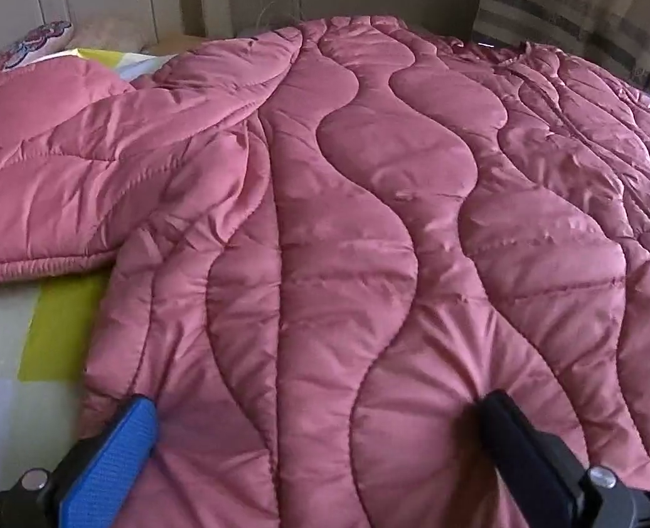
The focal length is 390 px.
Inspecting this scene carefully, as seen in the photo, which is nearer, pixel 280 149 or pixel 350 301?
pixel 350 301

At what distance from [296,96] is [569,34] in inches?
32.27

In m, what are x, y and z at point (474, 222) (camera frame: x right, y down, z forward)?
(0.054, -0.016, 0.133)

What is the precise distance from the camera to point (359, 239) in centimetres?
12.3

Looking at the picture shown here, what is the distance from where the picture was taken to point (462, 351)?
9.8 centimetres

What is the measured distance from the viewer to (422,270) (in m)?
0.117

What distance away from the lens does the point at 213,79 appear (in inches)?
7.83

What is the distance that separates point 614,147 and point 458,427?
21.8 centimetres

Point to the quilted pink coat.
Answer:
(381, 253)

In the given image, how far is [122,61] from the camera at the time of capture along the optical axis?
1.090ft

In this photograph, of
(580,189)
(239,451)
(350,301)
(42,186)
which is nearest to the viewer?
(239,451)

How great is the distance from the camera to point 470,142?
0.570 feet

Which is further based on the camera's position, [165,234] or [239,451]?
[165,234]

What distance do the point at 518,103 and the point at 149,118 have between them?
21.8 cm

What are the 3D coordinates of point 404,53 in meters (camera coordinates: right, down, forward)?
(0.059, -0.158, 0.256)

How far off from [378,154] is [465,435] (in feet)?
0.382

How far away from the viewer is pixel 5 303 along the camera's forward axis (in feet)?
0.431

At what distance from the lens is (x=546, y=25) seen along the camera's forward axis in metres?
0.663
